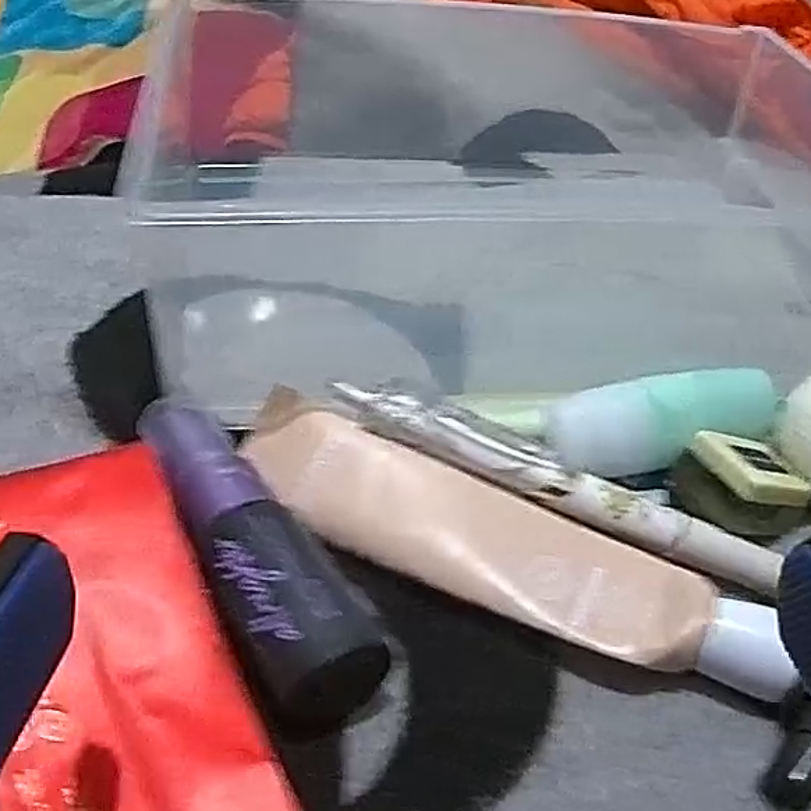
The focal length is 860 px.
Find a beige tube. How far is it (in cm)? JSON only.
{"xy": [496, 556], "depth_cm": 18.9}
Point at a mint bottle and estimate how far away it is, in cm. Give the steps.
Position in the image: (650, 424)
Opposite edges: (655, 375), (674, 465)
Span in the image = √((674 − 655)² + (465 − 375)²) = 92 px
True span ≈ 2.5 cm
Distance from the camera = focal length × true span / span in the image = 860 × 2.5 / 92 = 23.4 cm
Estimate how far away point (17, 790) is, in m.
0.122
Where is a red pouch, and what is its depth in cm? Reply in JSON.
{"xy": [134, 737], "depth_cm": 13.6}
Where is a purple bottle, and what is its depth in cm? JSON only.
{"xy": [259, 570], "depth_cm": 16.3}
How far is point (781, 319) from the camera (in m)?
0.246
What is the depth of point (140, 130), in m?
0.213
